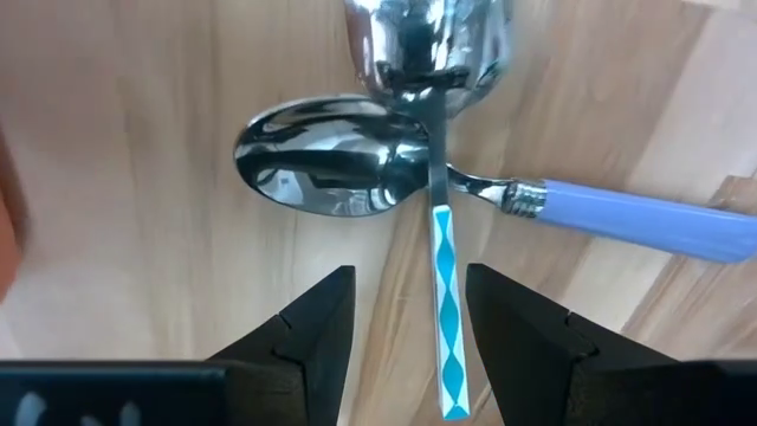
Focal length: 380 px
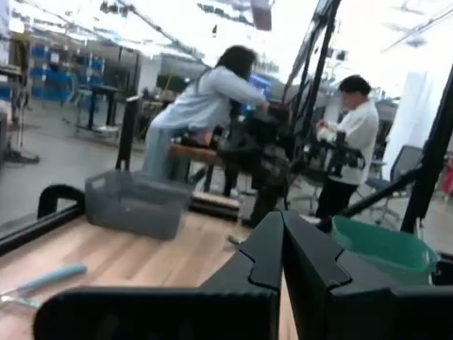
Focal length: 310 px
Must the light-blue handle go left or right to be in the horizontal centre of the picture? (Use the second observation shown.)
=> right
